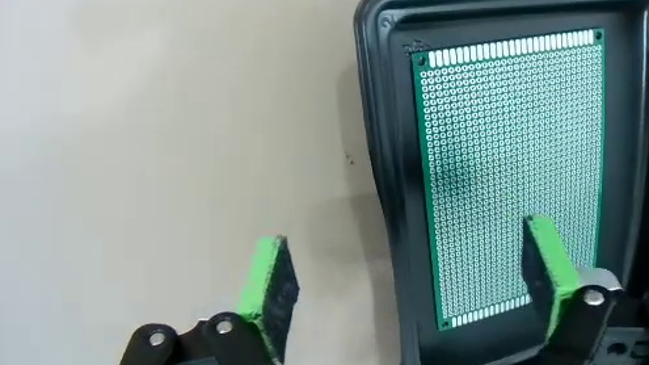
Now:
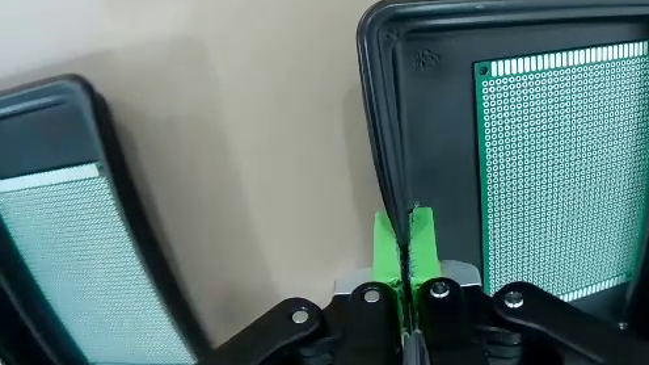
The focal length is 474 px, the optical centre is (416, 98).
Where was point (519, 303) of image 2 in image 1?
on the gripper
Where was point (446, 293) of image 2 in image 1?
on the gripper
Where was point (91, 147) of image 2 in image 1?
out of view
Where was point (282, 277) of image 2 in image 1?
out of view
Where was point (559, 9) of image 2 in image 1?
moved
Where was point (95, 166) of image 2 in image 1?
out of view
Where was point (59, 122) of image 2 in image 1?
out of view
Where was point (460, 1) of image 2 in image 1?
moved
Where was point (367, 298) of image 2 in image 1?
on the gripper
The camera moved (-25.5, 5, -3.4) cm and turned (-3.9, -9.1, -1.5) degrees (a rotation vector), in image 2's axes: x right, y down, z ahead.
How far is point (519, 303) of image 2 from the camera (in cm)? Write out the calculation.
Match in image 1: it moves with the camera, so can't triangulate
Depth ≈ 9.6 cm
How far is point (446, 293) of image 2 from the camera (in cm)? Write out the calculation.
Match in image 1: it moves with the camera, so can't triangulate
Depth ≈ 10.2 cm
